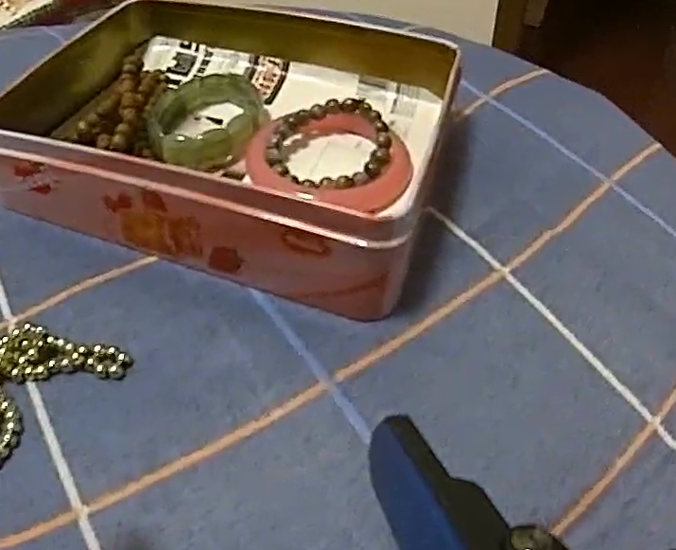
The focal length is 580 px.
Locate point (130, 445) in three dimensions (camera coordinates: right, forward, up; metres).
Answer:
(-0.064, 0.171, -0.055)

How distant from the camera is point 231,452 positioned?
0.173 meters

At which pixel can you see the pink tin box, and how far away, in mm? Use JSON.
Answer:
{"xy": [223, 212], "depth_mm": 197}

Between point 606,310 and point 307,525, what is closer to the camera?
point 307,525

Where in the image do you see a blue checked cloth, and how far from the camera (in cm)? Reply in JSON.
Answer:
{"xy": [289, 477], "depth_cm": 17.0}

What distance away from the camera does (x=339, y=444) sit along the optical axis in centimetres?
17.9

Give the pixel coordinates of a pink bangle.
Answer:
[337, 174]

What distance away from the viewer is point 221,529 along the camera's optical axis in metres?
0.156

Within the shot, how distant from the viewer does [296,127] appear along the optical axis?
276mm

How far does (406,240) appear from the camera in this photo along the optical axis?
19.0cm

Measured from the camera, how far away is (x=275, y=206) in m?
0.189

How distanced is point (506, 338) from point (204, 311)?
0.373ft

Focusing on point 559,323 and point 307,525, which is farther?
point 559,323

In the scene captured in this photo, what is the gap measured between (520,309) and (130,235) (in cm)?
15.9

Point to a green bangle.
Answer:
(204,122)

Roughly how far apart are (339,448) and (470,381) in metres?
0.053

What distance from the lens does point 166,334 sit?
0.202 metres

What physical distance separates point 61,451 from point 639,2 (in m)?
2.999

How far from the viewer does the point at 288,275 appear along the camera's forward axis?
20.7cm

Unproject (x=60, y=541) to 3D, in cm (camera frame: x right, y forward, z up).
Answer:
(-7.8, 14.5, -8.1)

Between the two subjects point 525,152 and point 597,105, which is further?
point 597,105
